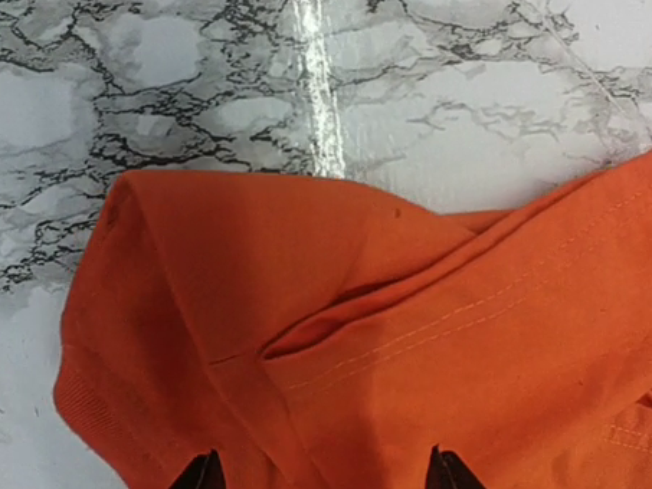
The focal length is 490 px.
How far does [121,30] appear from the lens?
12.3 centimetres

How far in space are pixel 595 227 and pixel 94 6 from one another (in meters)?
0.17

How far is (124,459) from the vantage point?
13.1 centimetres

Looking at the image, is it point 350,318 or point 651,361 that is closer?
point 350,318

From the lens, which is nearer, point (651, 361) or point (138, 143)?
point (138, 143)

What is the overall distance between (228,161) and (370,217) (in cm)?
4.3

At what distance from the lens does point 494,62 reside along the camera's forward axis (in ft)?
0.46

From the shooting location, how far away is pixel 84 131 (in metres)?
0.13

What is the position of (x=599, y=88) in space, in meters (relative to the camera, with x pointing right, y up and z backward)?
(0.097, 0.054, -0.147)

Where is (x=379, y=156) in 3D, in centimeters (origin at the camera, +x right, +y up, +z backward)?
(1.6, 2.6, -14.0)

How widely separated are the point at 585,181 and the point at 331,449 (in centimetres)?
11.8

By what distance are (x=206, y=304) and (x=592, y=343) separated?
0.13 m

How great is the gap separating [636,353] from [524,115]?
10.1 centimetres

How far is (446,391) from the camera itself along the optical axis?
0.14 meters

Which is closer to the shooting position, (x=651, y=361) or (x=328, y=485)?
(x=328, y=485)

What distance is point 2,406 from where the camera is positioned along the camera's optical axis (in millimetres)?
134

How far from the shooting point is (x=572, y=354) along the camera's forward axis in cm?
15.0

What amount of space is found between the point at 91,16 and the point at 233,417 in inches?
4.86

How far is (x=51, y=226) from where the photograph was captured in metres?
0.13

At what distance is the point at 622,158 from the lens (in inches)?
6.01

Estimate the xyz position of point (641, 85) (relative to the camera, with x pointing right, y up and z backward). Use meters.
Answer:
(0.119, 0.059, -0.150)
